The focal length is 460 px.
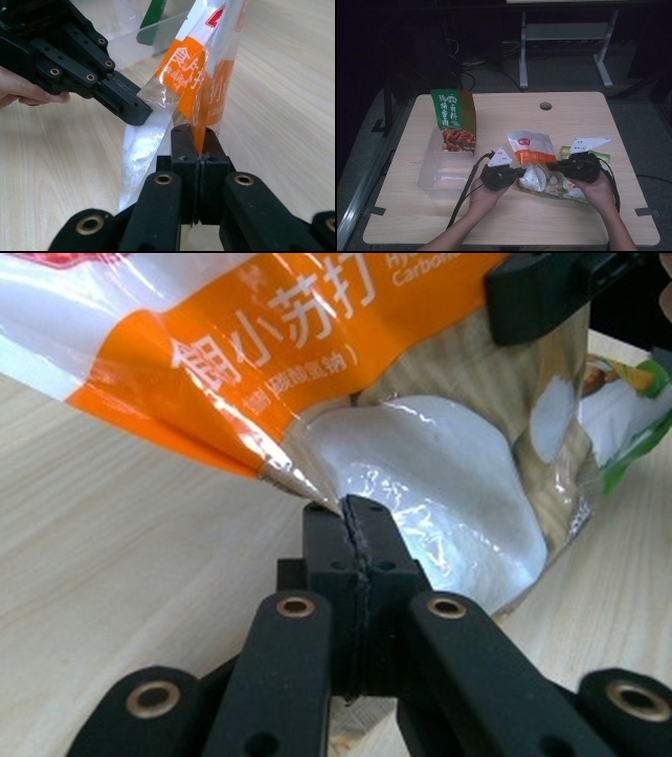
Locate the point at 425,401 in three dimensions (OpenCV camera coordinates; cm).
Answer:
(2.4, -2.8, 12.4)

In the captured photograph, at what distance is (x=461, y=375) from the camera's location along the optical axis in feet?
0.416

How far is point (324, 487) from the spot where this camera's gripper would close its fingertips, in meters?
0.019

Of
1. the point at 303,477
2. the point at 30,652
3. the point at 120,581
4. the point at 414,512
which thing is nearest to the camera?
the point at 303,477

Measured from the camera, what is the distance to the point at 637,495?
0.249 meters

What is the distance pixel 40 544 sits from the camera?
16.7cm

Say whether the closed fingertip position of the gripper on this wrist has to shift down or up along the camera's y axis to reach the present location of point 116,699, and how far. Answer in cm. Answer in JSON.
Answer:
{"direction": "down", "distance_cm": 1.6}

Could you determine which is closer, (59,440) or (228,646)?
(228,646)

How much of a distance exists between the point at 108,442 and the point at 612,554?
239 millimetres

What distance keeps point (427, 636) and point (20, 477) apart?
0.193m

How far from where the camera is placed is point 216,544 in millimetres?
182

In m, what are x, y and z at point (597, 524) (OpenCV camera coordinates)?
(0.125, 0.010, 0.228)

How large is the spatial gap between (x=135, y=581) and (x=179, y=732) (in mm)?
130

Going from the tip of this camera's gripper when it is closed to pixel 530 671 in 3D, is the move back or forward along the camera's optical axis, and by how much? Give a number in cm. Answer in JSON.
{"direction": "back", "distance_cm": 5.5}

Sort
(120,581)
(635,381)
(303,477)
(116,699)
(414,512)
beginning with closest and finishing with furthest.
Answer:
(116,699) < (303,477) < (414,512) < (120,581) < (635,381)

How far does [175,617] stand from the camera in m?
0.160

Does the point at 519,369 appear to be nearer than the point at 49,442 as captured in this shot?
Yes

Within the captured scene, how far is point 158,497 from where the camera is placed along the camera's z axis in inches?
7.52

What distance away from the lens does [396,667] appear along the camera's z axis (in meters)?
0.082

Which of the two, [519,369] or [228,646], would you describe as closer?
[519,369]

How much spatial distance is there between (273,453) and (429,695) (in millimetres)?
50

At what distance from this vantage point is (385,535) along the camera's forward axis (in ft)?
0.304

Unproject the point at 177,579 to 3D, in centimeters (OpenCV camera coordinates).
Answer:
(-6.0, 2.8, 16.9)

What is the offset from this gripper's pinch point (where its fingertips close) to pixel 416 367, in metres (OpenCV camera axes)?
(0.020, -0.043, 0.006)

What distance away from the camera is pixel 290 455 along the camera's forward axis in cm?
9.1

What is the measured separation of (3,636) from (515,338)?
0.183 m
